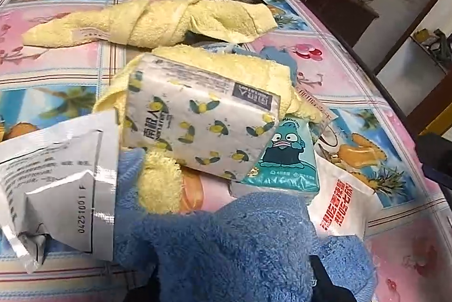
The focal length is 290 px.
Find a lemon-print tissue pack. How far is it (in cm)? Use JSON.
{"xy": [212, 122], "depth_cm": 13.2}
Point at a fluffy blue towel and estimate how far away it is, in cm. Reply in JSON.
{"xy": [236, 276], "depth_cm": 9.3}
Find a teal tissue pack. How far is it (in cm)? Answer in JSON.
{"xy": [285, 166], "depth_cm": 18.0}
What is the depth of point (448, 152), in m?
0.129
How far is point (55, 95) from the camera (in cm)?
16.7
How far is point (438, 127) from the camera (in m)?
1.070
